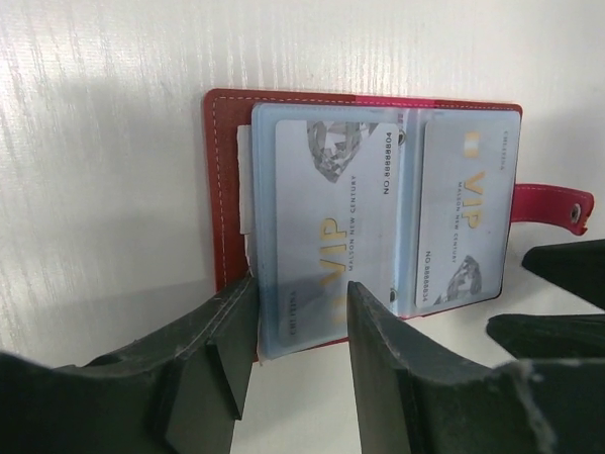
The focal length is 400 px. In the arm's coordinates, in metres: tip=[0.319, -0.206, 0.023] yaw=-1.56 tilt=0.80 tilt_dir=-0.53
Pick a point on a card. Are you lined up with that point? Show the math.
Card: at (469, 153)
Going straight down, the gripper lands at: (292, 286)
Gap right in the image ~ 0.087 m
Gap up in the image ~ 0.052 m
Image right, in the arm's axes = (cos(yaw), sin(yaw)) = (cos(-1.56), sin(-1.56)) = (0.011, -1.000)
Image up, in the arm's axes = (-sin(yaw), cos(yaw)) = (1.000, 0.011)
Move = gap right * image right + gap up * image up = 0.087 * (0.011, -1.000) + 0.052 * (1.000, 0.011) = (0.053, -0.086) m
Goal = tip + move = (0.319, -0.206) + (0.053, -0.086) = (0.372, -0.292) m
Length of the move = sqrt(0.053**2 + (-0.086)**2) = 0.101 m
Lined up (within 0.02 m)? 0.101 >= 0.02, so no
